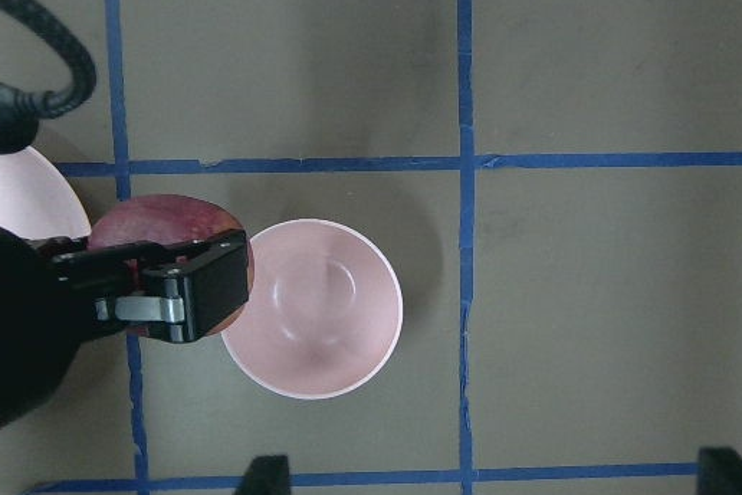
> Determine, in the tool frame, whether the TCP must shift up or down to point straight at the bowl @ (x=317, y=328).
down
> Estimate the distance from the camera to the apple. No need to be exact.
12 inches
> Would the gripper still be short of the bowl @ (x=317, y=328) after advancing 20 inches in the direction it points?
no
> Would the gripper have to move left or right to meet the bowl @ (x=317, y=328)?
left
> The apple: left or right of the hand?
left
